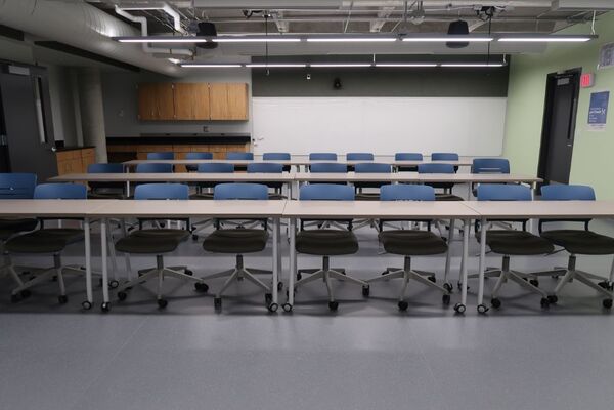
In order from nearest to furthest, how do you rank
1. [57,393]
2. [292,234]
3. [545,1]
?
1. [57,393]
2. [292,234]
3. [545,1]

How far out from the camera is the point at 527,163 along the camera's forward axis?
927 centimetres

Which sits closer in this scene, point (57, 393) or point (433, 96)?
point (57, 393)

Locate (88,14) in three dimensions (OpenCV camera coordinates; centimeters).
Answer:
(-297, -258, 582)

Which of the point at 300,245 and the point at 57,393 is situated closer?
the point at 57,393

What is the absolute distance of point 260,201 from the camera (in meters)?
3.99

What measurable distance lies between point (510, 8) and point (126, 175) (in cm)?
634

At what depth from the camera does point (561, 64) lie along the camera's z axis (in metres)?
7.98

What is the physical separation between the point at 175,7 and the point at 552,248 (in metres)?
5.94

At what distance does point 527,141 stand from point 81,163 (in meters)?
9.60

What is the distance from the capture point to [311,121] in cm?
1045

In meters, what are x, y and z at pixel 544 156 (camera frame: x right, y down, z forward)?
(4.83, -0.99, 8.70)

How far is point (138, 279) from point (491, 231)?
321cm

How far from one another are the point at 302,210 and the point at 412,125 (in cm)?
758

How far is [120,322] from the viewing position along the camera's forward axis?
3.26 m

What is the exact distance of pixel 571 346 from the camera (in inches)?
115

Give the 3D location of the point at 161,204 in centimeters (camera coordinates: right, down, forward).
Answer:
(-129, 0, 379)

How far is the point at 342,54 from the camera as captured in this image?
9625mm

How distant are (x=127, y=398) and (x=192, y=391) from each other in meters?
0.35

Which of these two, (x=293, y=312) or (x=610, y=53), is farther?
(x=610, y=53)

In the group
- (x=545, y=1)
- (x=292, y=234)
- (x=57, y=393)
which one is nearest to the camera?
(x=57, y=393)

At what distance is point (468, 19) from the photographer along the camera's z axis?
7.58 meters

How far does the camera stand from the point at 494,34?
508 centimetres
